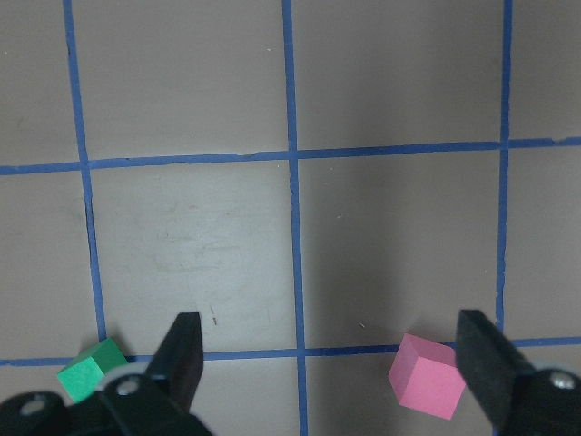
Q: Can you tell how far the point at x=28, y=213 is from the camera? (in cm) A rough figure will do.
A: 49 centimetres
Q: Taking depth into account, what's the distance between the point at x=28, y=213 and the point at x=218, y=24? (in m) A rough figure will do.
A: 0.30 metres
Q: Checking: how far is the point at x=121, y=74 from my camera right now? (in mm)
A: 466 millimetres
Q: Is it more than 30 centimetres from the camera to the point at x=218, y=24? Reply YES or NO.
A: YES
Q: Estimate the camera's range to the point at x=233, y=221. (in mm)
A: 489 millimetres
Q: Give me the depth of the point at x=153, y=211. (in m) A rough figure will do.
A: 0.49 metres
